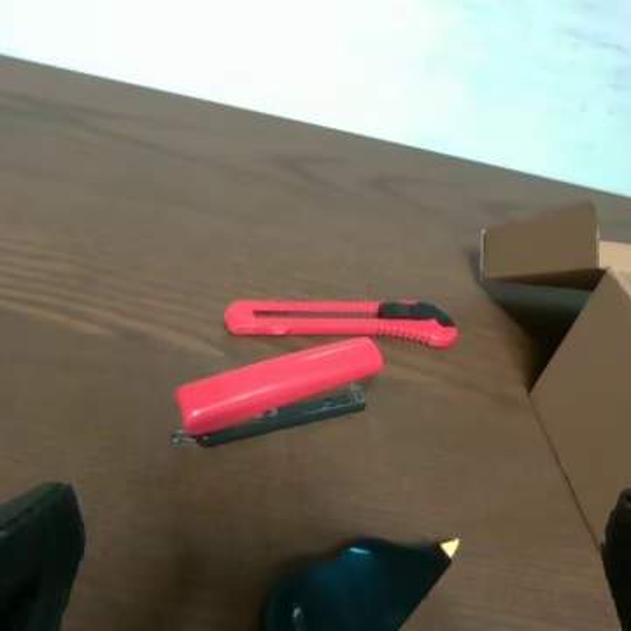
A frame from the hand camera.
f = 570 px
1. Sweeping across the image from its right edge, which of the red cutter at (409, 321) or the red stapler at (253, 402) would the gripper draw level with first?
the red cutter
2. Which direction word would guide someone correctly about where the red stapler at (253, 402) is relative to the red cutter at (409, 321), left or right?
left
